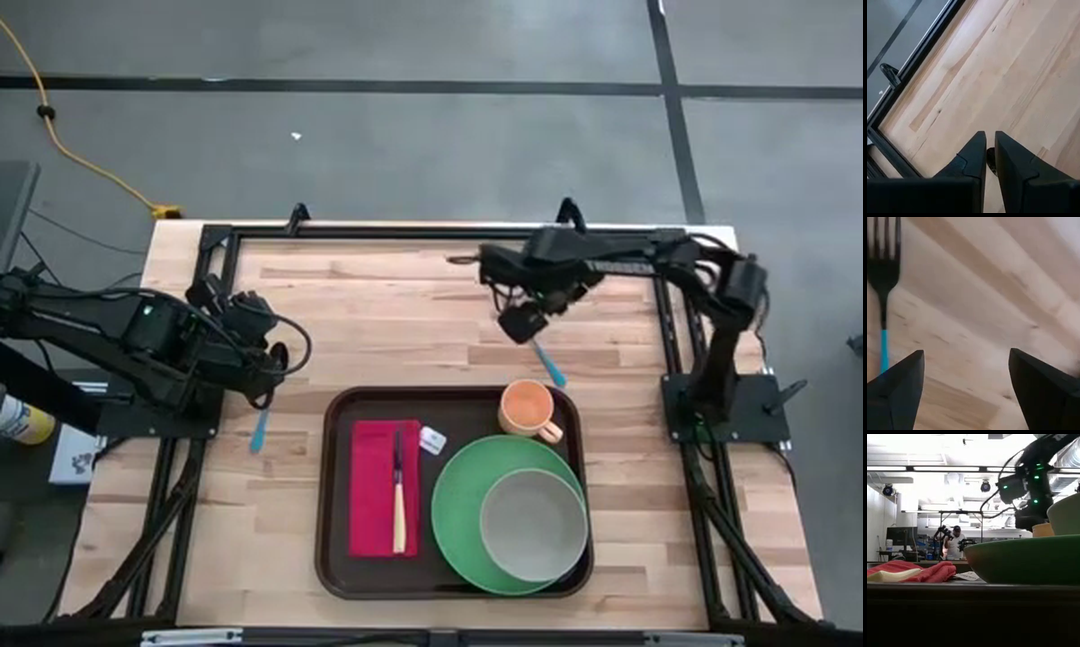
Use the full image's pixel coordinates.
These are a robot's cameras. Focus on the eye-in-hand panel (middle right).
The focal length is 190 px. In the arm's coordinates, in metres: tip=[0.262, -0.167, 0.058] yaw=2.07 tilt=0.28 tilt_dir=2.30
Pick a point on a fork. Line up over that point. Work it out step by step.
Fork: at (881, 273)
Spot straight below the gripper: (939, 323)
Error right in the image ≈ -0.045 m
Error up in the image ≈ 0.044 m
Image right, in the arm's axes = (cos(yaw), sin(yaw)) = (cos(2.07), sin(2.07)) = (-0.479, 0.878)
Image up, in the arm's axes = (-sin(yaw), cos(yaw)) = (-0.878, -0.479)
Move = error right × image right + error up × image up = -0.045 × (-0.479, 0.878) + 0.044 × (-0.878, -0.479) = (-0.017, -0.061) m
Target = tip + move = (0.262, -0.167) + (-0.017, -0.061) = (0.245, -0.228) m
Length of the move = √((-0.017)² + (-0.061)²) = 0.063 m
Lined up to begin with (within 0.02 m)? 0.063 ≥ 0.02, so no
